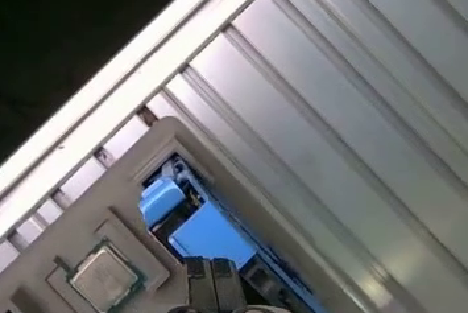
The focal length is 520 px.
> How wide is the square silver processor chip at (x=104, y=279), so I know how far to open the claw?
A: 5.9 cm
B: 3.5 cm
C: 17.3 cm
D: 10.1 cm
B
